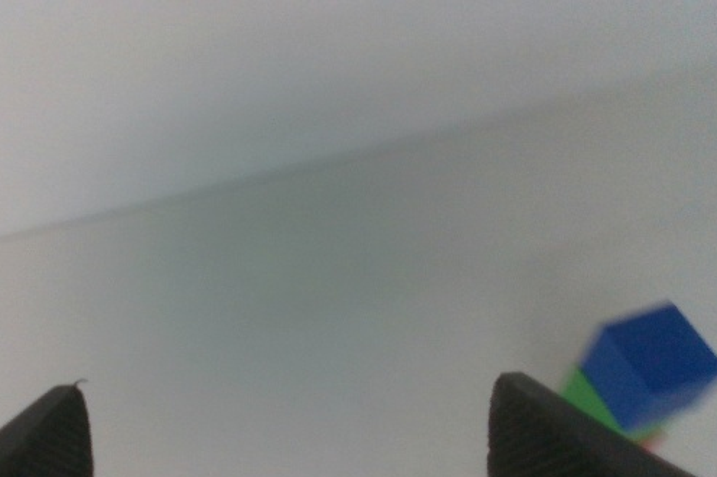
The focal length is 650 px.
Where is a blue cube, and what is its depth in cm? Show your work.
Location: (655, 360)
Edge pixels: (601, 397), (695, 331)
Size in pixels = sqrt((695 - 601)**2 + (397 - 331)**2) = 115 px
True size ~ 6.6 cm
Distance = focal length * true size / size in pixels = 650 * 6.6 / 115 = 37.3 cm
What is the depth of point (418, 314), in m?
0.580
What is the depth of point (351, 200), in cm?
65.9
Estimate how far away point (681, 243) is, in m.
0.595
